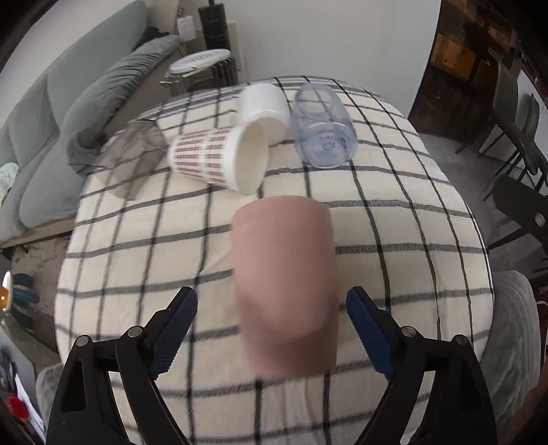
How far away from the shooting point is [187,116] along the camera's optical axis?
0.307 meters

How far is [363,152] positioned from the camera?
24.5 cm

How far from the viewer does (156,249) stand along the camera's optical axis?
195mm

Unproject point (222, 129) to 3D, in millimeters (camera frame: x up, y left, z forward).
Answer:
(98, 46, 179)

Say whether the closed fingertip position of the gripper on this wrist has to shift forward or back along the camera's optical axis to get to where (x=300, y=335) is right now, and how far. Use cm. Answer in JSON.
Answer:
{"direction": "back", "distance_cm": 2.5}

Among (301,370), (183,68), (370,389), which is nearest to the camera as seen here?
(301,370)

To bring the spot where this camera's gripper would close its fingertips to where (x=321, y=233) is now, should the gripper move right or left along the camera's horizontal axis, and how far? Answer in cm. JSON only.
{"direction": "right", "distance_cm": 3.0}

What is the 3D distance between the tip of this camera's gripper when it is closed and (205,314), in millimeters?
74

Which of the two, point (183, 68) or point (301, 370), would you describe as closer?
point (301, 370)

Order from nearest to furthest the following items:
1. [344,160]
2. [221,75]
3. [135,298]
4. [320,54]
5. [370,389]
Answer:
[370,389] < [135,298] < [344,160] < [221,75] < [320,54]

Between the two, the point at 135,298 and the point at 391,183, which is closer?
the point at 135,298

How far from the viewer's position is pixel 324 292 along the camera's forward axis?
4.55 inches

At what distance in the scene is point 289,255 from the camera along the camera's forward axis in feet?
0.378

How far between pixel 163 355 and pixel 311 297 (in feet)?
0.265

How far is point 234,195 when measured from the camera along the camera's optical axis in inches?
8.66

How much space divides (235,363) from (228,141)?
0.187 meters

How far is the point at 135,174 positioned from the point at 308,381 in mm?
292

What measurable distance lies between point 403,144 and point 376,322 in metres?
0.294

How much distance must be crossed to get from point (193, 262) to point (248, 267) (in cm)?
8.9

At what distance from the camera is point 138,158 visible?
8.40 inches

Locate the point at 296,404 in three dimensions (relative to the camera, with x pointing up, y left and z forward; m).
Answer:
(-0.137, -0.020, 0.126)

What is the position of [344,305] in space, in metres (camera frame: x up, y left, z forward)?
(-0.062, -0.061, 0.163)

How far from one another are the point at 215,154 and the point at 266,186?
0.070 m

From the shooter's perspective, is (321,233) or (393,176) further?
(393,176)

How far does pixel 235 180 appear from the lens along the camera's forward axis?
18.0cm

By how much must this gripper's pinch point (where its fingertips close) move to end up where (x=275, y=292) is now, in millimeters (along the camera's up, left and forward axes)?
(2, -2, -19)

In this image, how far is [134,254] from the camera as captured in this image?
19.3 centimetres
